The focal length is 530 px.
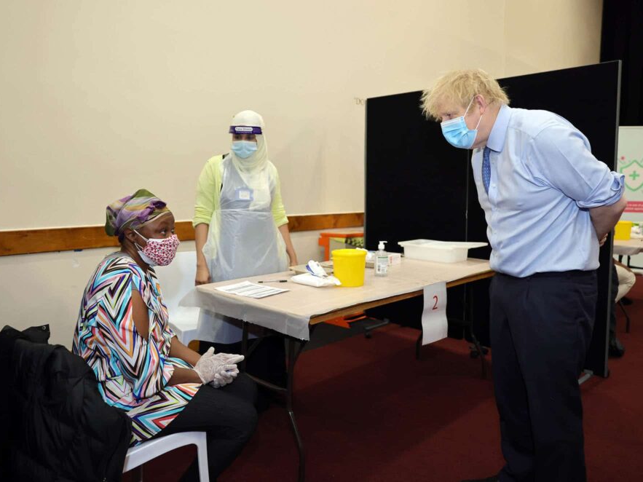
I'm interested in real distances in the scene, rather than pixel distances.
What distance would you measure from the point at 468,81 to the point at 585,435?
5.77ft

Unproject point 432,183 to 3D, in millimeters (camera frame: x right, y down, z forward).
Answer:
(759, -389, 3595)

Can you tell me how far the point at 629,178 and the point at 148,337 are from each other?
7061 mm

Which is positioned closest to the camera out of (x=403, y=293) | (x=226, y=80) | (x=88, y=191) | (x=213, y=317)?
(x=403, y=293)

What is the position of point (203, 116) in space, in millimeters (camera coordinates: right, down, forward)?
(-776, -823, 3533)

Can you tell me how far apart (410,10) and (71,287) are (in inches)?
152

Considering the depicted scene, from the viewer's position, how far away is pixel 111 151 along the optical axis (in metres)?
3.13

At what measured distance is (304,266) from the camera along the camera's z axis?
2686 mm

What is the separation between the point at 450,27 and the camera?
18.1ft

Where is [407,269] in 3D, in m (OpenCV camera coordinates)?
(0.43, 0.14, 2.65)

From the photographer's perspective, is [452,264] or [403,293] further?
[452,264]

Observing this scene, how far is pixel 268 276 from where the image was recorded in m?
2.50

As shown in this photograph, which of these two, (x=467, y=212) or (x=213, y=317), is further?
(x=467, y=212)

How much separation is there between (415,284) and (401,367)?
1274 mm

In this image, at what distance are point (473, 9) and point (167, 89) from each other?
3959 millimetres

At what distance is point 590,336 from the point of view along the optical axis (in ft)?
5.60

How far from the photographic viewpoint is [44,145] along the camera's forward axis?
9.45ft

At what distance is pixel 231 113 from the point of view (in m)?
3.69

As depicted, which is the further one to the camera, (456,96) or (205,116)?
(205,116)

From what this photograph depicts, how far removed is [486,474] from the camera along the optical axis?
213 cm

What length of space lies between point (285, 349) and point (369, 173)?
1.74 meters

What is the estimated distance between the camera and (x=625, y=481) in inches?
80.4

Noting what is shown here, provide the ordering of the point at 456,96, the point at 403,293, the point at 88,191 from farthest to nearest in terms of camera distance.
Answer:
the point at 88,191 > the point at 403,293 > the point at 456,96
